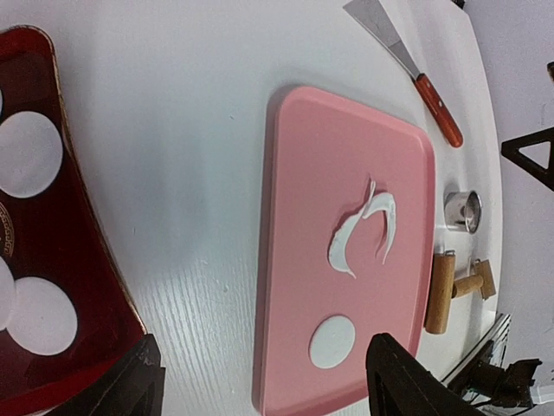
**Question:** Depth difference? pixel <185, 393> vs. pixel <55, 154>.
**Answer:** Along the depth axis, pixel <185, 393> lies beyond pixel <55, 154> by 4.2 centimeters.

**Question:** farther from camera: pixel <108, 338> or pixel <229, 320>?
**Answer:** Out of pixel <108, 338> and pixel <229, 320>, the one further from the camera is pixel <229, 320>.

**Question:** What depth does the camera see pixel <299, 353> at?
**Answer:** Relative to the camera, pixel <299, 353> sits at a depth of 23.7 centimeters.

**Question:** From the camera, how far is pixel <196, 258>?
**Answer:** The depth of pixel <196, 258> is 19.8 centimeters.

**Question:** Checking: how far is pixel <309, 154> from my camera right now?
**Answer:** Measured from the camera, pixel <309, 154> is 24.0 centimeters away.

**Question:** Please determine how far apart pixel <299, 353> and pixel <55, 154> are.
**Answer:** The Euclidean distance from pixel <299, 353> to pixel <55, 154> measures 24.4 centimeters.

